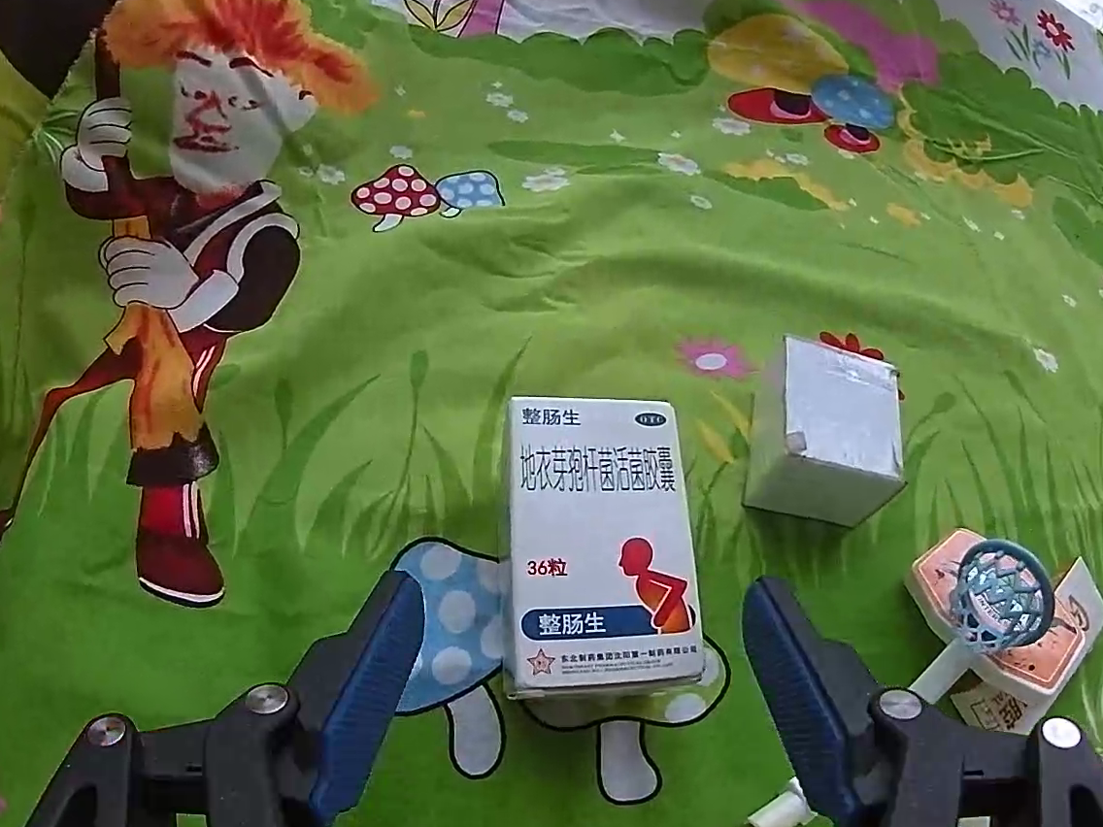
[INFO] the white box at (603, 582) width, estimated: 4.0 cm
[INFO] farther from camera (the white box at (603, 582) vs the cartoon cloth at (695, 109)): the cartoon cloth
